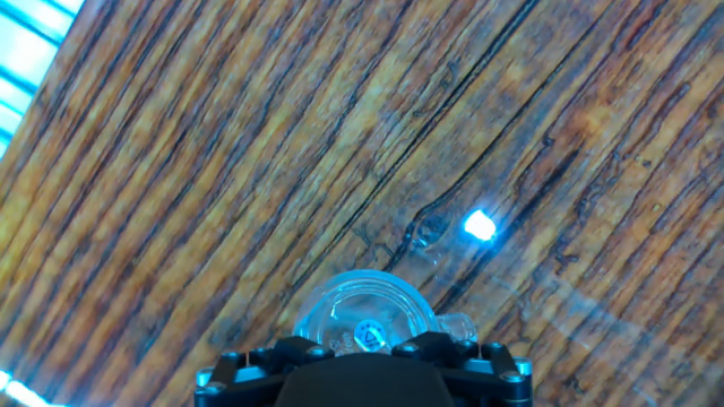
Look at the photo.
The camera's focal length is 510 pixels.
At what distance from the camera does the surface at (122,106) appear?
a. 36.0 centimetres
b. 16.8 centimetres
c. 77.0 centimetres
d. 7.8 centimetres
a
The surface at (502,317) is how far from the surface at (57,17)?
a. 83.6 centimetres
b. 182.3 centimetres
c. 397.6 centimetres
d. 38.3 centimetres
d
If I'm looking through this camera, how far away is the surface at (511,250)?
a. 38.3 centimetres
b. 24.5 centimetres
a
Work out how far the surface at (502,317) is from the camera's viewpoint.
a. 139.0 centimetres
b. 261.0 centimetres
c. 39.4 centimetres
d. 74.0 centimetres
c
